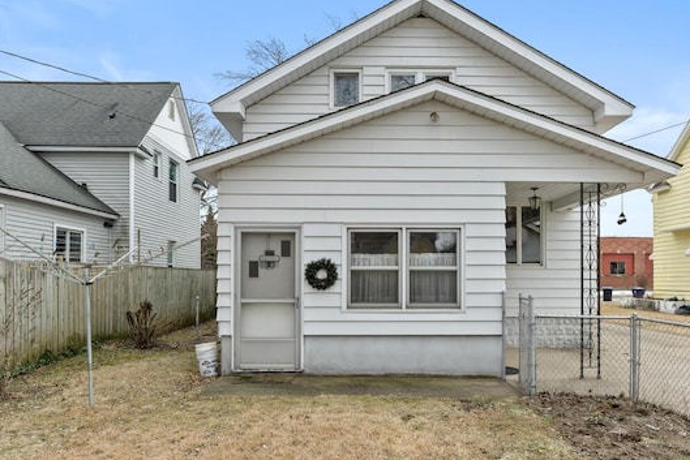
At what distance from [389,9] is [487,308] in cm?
553

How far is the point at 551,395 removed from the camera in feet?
20.7

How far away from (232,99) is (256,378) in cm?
482

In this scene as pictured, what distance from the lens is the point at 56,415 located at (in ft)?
19.2

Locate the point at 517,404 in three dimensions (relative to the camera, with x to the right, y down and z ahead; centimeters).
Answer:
(202, 204, 597)

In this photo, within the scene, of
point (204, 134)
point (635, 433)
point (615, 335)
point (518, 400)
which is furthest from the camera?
point (204, 134)

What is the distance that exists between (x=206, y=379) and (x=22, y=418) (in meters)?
2.30

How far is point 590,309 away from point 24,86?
19153mm

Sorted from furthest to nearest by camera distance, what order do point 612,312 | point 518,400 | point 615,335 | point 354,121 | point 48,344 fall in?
point 612,312
point 615,335
point 48,344
point 354,121
point 518,400

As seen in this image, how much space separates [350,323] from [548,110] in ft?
18.3

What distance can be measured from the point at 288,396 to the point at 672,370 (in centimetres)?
592

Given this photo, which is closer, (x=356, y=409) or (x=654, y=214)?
(x=356, y=409)

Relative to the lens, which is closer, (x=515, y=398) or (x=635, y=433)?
(x=635, y=433)

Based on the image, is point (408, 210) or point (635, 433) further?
point (408, 210)

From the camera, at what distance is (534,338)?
6241 mm

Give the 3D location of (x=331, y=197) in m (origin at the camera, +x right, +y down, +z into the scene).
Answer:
(-0.19, -0.47, 7.42)

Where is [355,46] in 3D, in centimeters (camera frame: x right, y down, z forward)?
(20, -344, 954)

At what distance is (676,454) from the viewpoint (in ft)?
14.4

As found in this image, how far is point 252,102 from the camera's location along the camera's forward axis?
9.49 m

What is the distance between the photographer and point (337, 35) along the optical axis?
362 inches

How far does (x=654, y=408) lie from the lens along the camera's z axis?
5782 mm

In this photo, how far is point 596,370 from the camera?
7.67 meters

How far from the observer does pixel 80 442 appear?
16.2 ft
